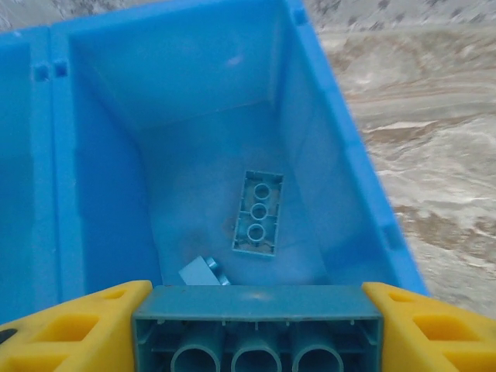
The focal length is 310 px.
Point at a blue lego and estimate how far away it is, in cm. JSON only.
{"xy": [256, 236], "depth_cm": 23.2}
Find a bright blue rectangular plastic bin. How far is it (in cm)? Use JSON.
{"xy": [183, 96], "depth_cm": 25.0}
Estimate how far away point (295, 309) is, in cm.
7.6
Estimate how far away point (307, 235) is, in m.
0.241
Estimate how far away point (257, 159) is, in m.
0.266
